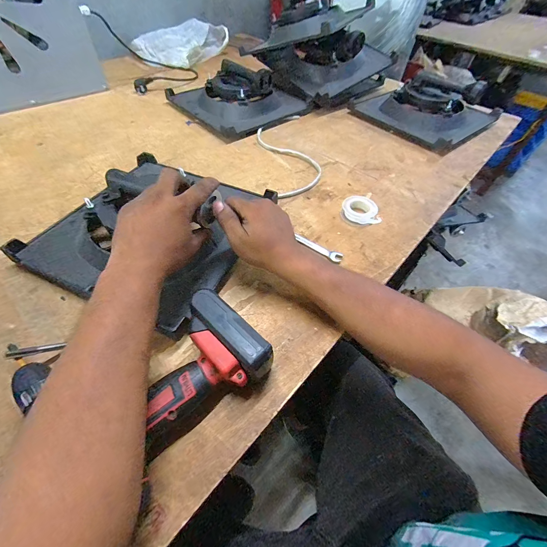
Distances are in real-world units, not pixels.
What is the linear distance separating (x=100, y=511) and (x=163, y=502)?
101 millimetres

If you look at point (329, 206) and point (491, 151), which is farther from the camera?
point (491, 151)

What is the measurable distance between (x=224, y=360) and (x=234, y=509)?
65.2cm

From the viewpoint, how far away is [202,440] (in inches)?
10.59

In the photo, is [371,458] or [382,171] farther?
[382,171]

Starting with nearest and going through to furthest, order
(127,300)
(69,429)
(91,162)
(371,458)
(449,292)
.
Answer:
1. (69,429)
2. (127,300)
3. (371,458)
4. (91,162)
5. (449,292)

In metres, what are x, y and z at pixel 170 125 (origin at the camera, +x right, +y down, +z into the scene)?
(-0.264, -0.377, 0.681)

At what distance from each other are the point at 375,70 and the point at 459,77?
1.368 meters

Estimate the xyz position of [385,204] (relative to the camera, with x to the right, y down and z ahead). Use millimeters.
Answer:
(217, -134, 516)

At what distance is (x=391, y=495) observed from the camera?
1.322 ft

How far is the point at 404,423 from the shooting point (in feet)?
1.481

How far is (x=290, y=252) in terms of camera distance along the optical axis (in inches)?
12.88

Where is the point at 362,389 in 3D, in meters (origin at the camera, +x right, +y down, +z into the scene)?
(0.162, 0.211, 0.485)

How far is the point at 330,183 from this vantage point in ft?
1.822

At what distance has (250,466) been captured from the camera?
2.943 ft

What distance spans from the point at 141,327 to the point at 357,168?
546mm

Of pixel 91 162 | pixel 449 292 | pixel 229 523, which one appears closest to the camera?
pixel 91 162

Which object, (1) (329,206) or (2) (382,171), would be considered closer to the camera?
(1) (329,206)

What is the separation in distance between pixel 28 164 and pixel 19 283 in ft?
1.077

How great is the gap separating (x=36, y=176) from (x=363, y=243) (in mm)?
642

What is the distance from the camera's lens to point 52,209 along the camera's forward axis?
1.531ft

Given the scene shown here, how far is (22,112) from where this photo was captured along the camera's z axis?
680mm

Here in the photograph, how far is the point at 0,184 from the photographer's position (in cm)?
50.6
